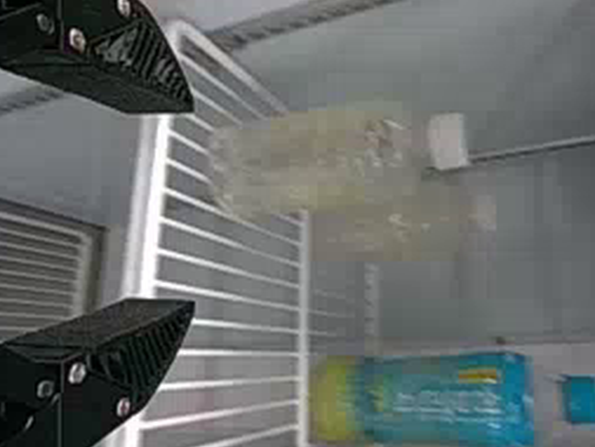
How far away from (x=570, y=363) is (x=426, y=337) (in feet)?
0.47

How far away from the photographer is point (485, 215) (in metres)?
0.38

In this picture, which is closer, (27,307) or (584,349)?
(584,349)

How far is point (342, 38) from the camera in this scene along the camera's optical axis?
329 millimetres

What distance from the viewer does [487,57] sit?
1.128 feet

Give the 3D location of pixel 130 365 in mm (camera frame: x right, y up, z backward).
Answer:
(-44, -38, -145)

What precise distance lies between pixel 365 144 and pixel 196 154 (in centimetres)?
10.9

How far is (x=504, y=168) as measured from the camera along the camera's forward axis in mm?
529

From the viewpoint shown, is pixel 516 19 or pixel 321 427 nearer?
pixel 516 19

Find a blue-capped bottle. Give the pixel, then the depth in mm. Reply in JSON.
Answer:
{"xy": [445, 403], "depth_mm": 338}

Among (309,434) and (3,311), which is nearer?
(309,434)

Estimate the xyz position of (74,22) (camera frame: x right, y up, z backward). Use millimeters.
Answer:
(-56, 51, -135)

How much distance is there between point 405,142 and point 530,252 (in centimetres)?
30.4

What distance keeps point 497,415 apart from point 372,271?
25.4 cm

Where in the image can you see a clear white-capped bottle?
[313,161]

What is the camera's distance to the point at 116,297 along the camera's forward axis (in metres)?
0.79

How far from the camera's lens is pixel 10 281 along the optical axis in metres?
0.72

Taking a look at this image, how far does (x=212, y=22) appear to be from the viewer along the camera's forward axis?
0.32 meters

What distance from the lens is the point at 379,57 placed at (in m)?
0.35
